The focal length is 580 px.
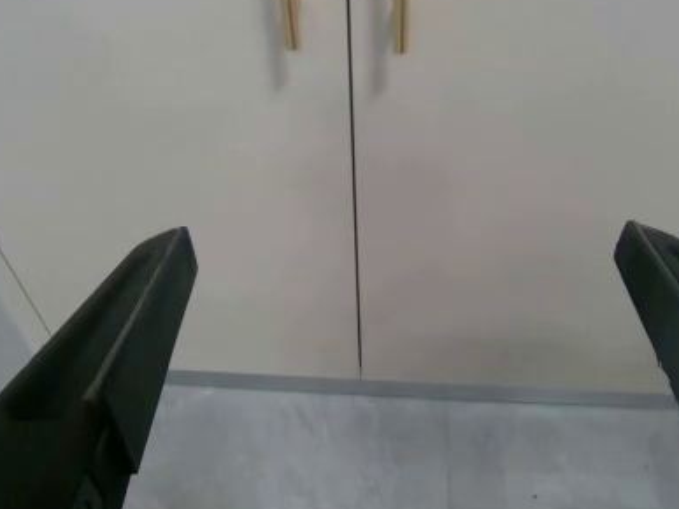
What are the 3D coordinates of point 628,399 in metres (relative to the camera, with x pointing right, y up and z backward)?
(0.410, -0.205, -0.784)

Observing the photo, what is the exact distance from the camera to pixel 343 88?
1.526 feet

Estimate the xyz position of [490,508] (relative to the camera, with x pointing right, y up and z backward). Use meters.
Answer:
(0.190, -0.319, -0.701)

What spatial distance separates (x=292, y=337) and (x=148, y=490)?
28.7 centimetres

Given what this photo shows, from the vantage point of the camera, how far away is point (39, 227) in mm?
605

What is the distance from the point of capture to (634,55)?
1.384ft

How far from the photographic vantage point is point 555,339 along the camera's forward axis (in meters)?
0.644

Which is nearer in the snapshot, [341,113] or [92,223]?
[341,113]

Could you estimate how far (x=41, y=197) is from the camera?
1.893ft

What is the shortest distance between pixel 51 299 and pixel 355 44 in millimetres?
473

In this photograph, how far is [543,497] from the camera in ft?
2.318

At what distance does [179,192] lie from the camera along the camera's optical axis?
55.4 centimetres

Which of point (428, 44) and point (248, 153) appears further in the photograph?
point (248, 153)

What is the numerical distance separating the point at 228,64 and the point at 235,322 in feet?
1.041

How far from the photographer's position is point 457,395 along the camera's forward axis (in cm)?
81.3

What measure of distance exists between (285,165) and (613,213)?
12.05 inches

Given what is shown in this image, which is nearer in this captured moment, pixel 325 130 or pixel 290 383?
pixel 325 130

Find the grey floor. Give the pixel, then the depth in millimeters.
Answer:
[386,471], 745 millimeters
